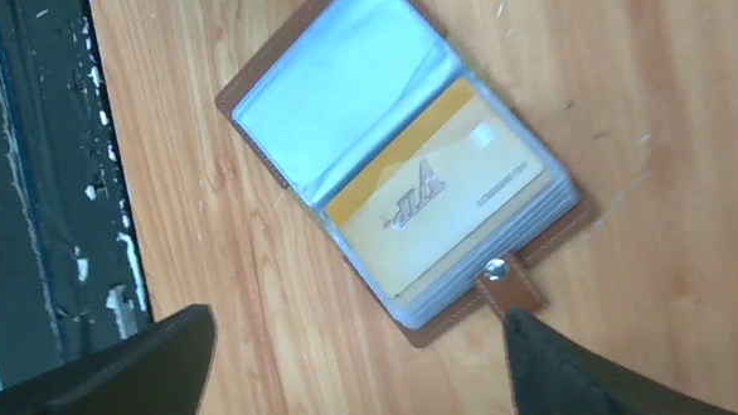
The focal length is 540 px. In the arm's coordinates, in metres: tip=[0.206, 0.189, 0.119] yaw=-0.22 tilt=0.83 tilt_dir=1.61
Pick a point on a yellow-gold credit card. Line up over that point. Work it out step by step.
Yellow-gold credit card: pixel (455, 168)
Going straight down, the gripper lands at: (417, 280)
Error right in the image ~ 0.015 m
Error up in the image ~ 0.047 m
Image right, in the arm's axes = (cos(yaw), sin(yaw)) = (cos(-0.22), sin(-0.22)) = (0.976, -0.218)
Image up, in the arm's axes = (-sin(yaw), cos(yaw)) = (0.218, 0.976)
Move = error right * image right + error up * image up = 0.015 * (0.976, -0.218) + 0.047 * (0.218, 0.976) = (0.025, 0.043) m
New position = tip + move = (0.206, 0.189) + (0.025, 0.043) = (0.231, 0.232) m
Length of the move = sqrt(0.025**2 + 0.043**2) = 0.050 m
Lined up already (within 0.02 m)? 0.050 >= 0.02, so no
